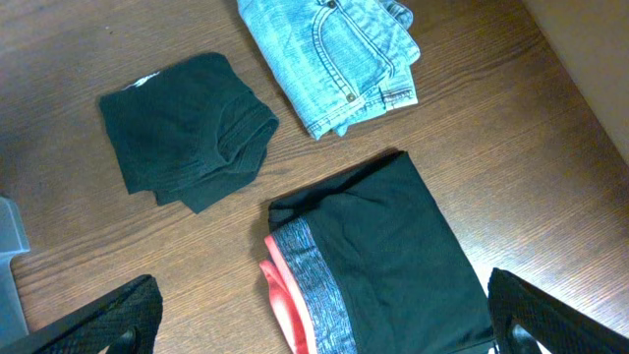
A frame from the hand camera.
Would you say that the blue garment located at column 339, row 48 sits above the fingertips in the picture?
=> Yes.
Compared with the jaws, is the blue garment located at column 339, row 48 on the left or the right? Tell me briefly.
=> Right, judging by the image.
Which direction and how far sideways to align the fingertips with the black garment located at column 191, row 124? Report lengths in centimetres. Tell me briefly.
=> From here, 12.9 centimetres left.
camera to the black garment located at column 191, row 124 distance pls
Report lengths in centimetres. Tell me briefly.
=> Roughly 33.7 centimetres.
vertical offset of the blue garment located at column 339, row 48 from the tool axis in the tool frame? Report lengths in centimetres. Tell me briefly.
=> You'd move 5.3 centimetres up.
